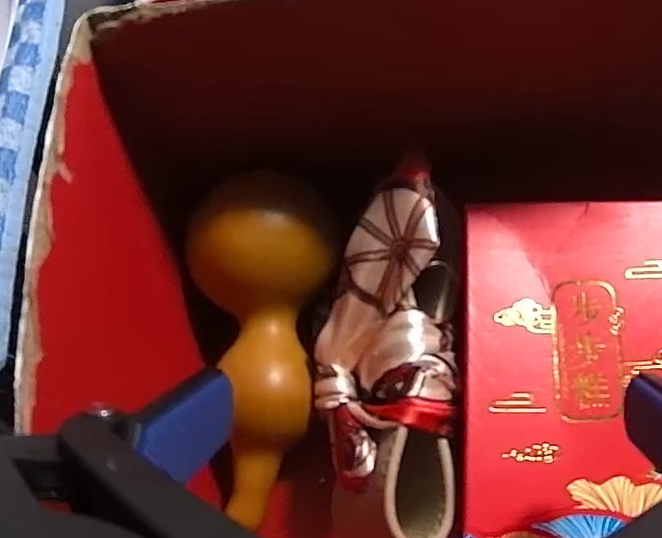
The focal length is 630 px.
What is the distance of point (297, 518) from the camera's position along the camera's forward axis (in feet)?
0.72

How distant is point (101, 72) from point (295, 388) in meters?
0.12

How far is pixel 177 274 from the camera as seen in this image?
224 millimetres

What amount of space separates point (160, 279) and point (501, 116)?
0.13m

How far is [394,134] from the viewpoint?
0.21 meters

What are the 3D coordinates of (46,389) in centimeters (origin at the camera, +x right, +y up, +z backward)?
(-6.3, -2.7, -12.6)

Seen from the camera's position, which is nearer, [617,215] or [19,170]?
[617,215]

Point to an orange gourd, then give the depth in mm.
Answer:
(259,288), 214 mm

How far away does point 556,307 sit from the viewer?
0.19 m

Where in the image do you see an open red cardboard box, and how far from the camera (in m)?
[78, 254], 0.151 m

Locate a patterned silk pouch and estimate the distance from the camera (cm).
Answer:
[394,330], 19.7 cm

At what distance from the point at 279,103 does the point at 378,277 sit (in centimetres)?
6.4

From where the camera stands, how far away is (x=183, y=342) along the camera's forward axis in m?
0.22

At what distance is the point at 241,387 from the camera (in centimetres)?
20.9

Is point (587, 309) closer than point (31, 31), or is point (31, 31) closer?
point (587, 309)

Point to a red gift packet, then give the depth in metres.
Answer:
(584, 330), 0.188 metres

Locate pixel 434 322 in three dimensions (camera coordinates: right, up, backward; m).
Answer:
(0.033, -0.017, -0.200)

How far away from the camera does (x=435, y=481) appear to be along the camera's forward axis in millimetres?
181

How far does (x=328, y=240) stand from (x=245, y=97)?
0.187ft

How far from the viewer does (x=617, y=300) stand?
189 mm

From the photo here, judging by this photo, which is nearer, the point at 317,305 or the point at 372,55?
the point at 372,55
